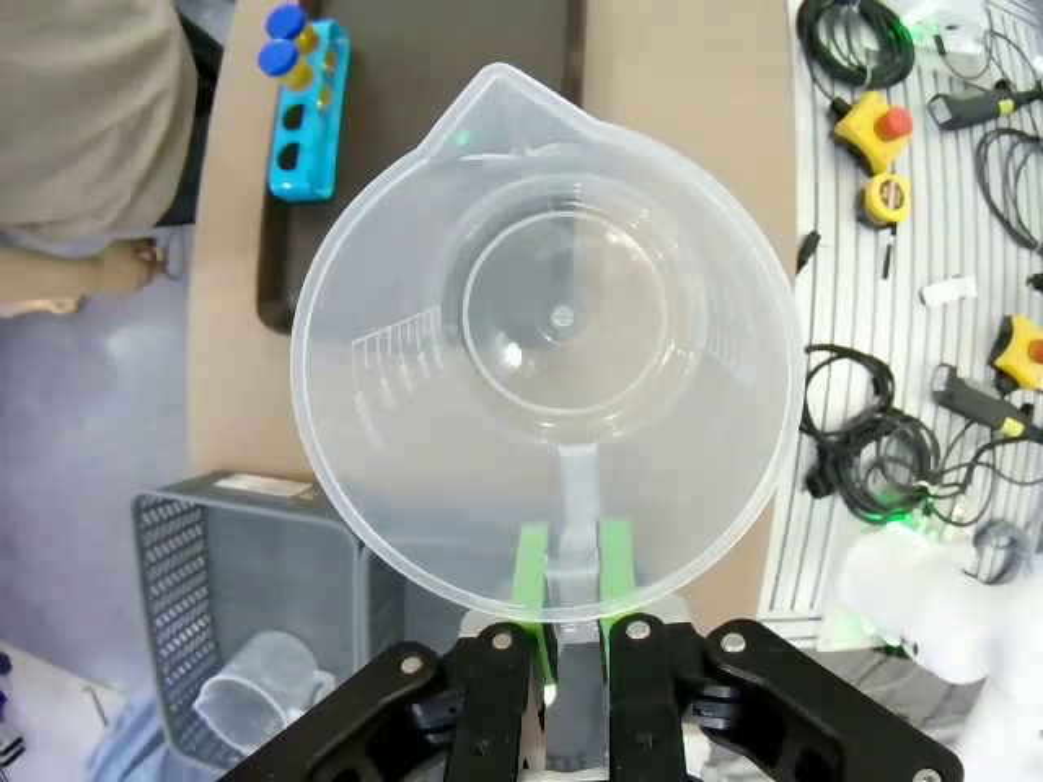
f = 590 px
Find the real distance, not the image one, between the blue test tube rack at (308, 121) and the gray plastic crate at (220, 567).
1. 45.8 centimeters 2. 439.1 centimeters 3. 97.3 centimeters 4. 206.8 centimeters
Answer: 1
